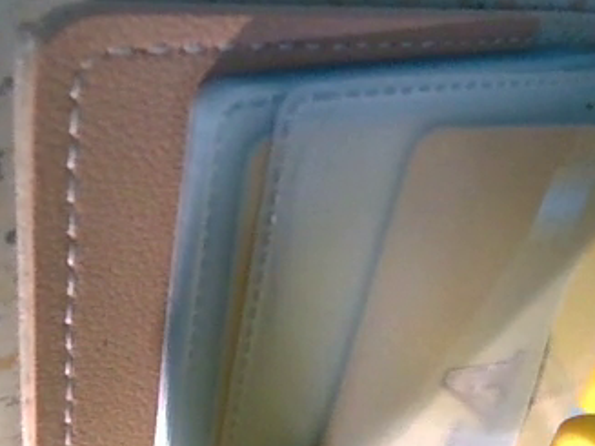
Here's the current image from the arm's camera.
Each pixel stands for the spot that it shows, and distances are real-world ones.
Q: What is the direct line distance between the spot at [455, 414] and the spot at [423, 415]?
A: 0.8 cm
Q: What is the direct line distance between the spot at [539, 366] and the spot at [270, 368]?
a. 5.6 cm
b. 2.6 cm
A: a. 5.6 cm
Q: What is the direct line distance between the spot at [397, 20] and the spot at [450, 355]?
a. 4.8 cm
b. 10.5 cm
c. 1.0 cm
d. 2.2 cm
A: a. 4.8 cm
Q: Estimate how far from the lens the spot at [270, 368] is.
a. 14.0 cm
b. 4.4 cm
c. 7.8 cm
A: c. 7.8 cm
